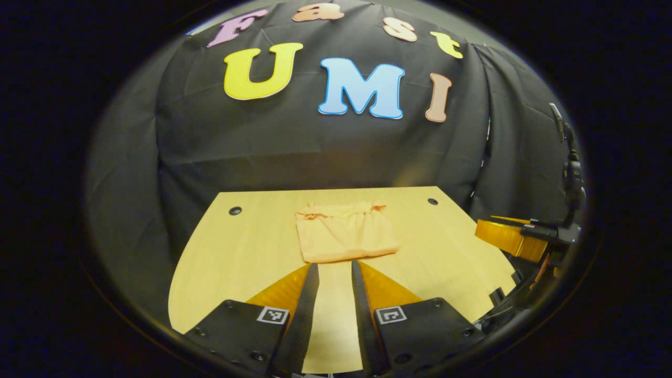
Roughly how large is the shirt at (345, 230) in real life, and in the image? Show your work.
Physical span ≈ 31.7 cm
Edges: (297, 235), (393, 227)
Apparent span = √((393 - 297)² + (235 - 227)²) = 96 px
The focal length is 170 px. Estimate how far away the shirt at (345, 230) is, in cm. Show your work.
Distance from the camera = focal length × physical span / apparent span = 170 × 31.7 / 96 = 56.1 cm
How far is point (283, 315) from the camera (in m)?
0.065
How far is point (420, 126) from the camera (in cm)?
68.2
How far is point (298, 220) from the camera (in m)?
0.555
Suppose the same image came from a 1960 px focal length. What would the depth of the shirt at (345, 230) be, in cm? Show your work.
Distance from the camera = focal length × physical span / apparent span = 1960 × 31.7 / 96 = 647.2 cm
